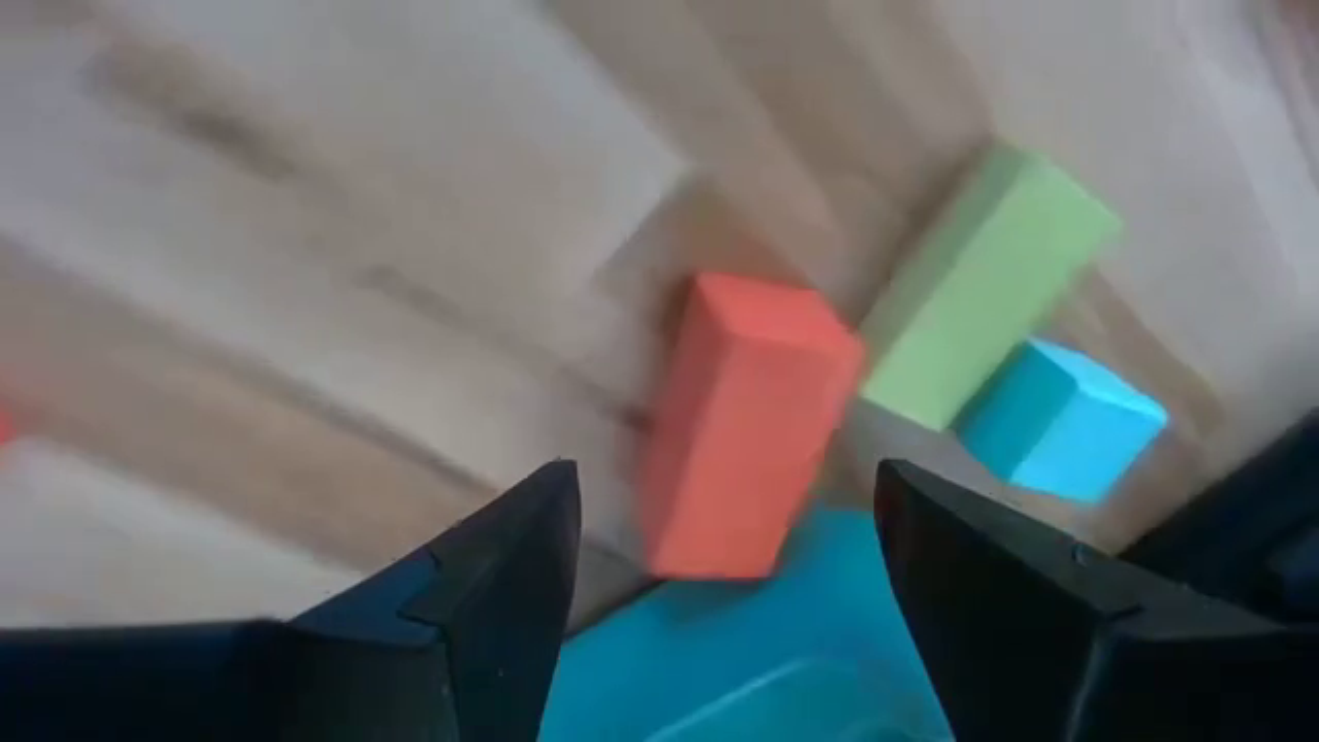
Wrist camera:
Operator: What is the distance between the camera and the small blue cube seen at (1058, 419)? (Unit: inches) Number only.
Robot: 6.0
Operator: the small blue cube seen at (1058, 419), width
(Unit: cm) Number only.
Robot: 4.1
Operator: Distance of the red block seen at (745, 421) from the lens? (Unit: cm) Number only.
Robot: 13.3
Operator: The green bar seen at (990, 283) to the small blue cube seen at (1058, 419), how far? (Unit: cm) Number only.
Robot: 3.5
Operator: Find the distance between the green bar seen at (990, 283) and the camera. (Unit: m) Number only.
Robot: 0.147
